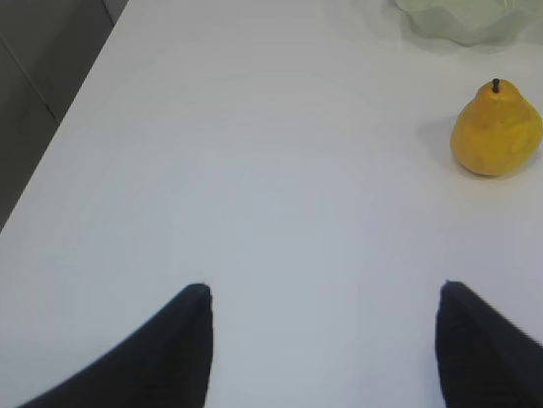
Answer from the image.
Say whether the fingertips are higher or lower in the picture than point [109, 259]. Lower.
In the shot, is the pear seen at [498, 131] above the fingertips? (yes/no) Yes.
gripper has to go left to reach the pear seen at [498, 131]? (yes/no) No.
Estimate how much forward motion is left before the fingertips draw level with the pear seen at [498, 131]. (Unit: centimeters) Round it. About 28 centimeters.
